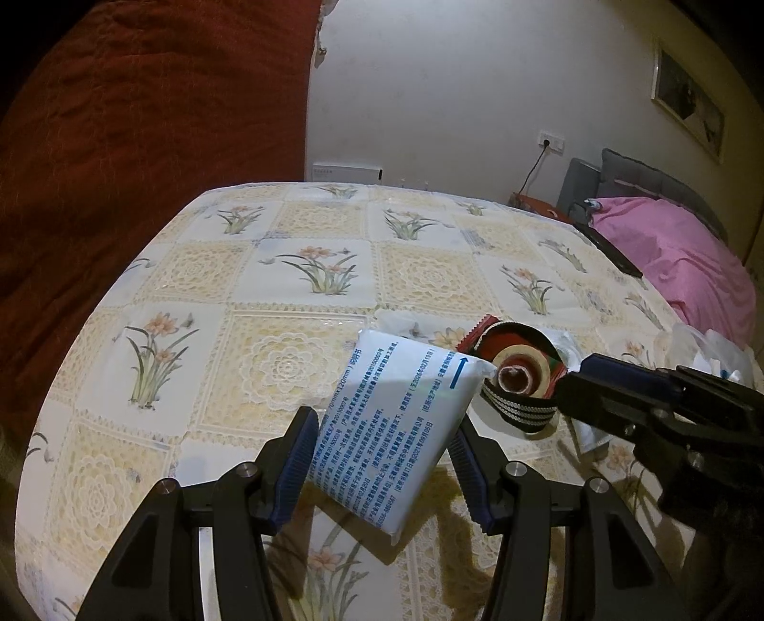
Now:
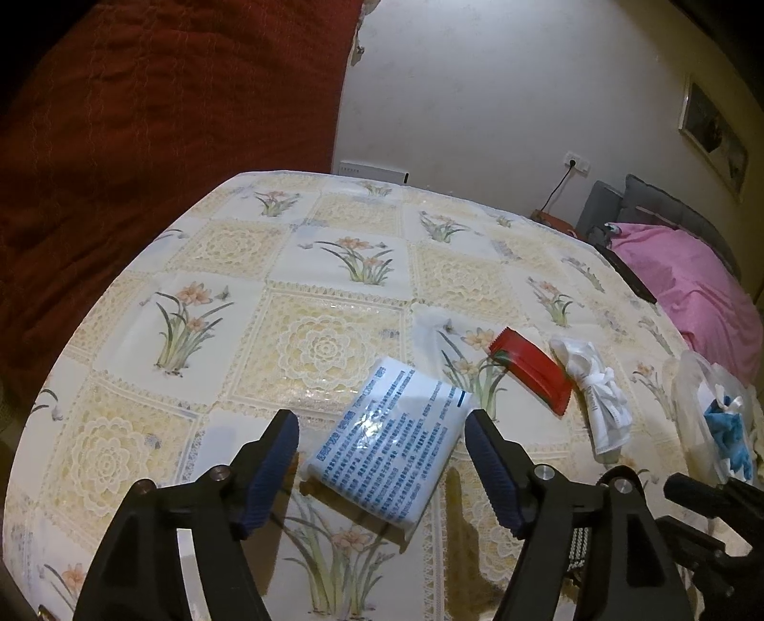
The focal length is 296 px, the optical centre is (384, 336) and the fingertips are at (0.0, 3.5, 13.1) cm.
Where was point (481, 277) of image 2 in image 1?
[451, 272]
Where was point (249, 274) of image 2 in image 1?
[211, 298]
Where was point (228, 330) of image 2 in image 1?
[194, 358]
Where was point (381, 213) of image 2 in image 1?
[345, 216]
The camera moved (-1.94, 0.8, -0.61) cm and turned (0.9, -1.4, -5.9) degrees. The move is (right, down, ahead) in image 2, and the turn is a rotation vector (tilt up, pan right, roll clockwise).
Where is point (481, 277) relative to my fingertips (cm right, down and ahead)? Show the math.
Match in image 1: (451, 272)
Lens distortion: too large to triangulate
Depth ~ 26.2 cm
Right of the camera ~ 9.1 cm
Down from the camera ~ -5.5 cm
From the fingertips = (right, down, depth) - fingertips = (9.1, -5.5, 26.2) - (0.0, 3.5, 13.1) = (9.1, -9.0, 13.1) cm
Between the fingers? no
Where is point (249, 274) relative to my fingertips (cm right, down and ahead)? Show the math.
Match in image 1: (211, 298)
Lens distortion: too large to triangulate
Depth ~ 20.5 cm
Right of the camera ~ -10.3 cm
Down from the camera ~ -4.7 cm
From the fingertips = (right, down, depth) - fingertips = (-10.3, -4.7, 20.5) - (0.0, 3.5, 13.1) = (-10.3, -8.2, 7.4) cm
Between the fingers? no
